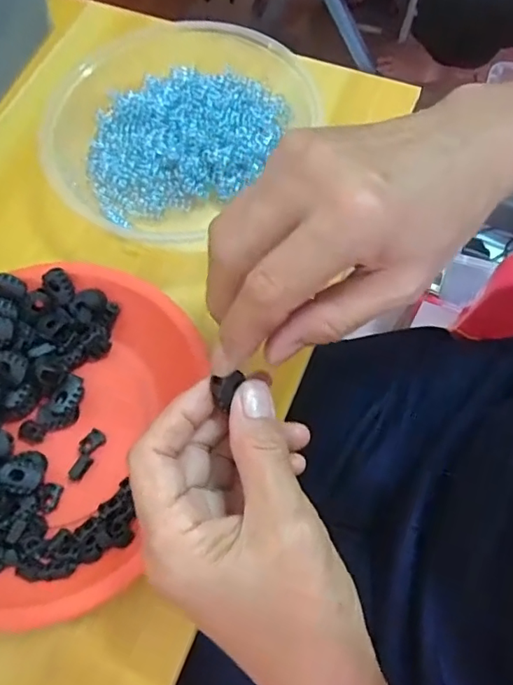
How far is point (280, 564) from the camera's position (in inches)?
7.50

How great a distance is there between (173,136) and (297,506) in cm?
28.3

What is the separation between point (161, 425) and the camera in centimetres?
21.4

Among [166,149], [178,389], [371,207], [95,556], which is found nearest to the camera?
[371,207]

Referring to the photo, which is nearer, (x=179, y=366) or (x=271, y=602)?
(x=271, y=602)

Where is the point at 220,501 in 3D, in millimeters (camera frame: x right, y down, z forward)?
(-16, 70, 233)

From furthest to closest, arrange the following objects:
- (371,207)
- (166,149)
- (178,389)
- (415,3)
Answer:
(415,3) > (166,149) > (178,389) > (371,207)

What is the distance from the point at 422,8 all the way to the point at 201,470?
1196mm

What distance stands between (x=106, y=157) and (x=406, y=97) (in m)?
0.241

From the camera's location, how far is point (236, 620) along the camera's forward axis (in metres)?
0.189

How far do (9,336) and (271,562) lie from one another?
210 mm

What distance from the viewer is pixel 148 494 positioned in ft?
0.660

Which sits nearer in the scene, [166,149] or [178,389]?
[178,389]

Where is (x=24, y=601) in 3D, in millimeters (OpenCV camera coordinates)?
(-115, 128, 266)

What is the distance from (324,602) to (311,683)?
0.090 feet

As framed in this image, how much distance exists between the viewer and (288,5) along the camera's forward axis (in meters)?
1.056

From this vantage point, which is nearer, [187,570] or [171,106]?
[187,570]

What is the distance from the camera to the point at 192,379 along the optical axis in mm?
303

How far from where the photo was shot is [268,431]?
21.8 cm

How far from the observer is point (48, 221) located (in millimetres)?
374

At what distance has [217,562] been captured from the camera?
0.628 ft

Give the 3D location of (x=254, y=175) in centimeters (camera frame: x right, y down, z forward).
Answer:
(-0.1, -11.7, 36.7)

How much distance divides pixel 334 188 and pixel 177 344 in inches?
6.20
